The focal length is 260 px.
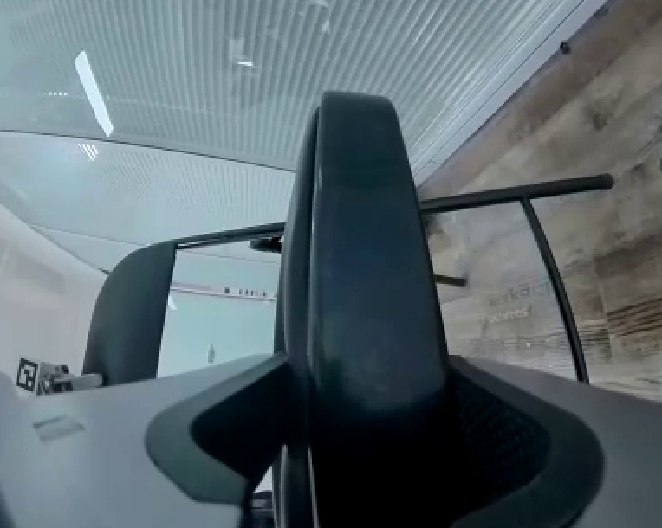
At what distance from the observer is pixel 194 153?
76.9cm

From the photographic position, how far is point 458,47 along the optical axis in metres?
0.393

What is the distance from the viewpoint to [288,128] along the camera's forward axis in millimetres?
680

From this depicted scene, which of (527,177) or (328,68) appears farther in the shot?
(328,68)

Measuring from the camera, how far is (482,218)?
55.0 cm

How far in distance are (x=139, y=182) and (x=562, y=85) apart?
1.404 m

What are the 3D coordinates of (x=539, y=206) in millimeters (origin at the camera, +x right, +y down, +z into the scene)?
(388, -99, 387)

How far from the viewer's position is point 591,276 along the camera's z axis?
0.289m

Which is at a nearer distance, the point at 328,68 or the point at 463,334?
the point at 328,68

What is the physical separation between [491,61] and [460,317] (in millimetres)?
623

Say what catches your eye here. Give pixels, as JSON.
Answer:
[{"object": "thin frame tube", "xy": [512, 191]}, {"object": "backrest", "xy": [130, 309]}]

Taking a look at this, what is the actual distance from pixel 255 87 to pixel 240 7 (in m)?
0.198

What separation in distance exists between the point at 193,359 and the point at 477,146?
3.715 metres

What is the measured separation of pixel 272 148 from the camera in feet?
2.471

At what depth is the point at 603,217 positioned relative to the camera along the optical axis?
266 millimetres

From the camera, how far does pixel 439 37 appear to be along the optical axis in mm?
382

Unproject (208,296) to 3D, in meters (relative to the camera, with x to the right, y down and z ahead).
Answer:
(-1.643, 0.460, 3.469)

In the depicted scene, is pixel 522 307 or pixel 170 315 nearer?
pixel 522 307
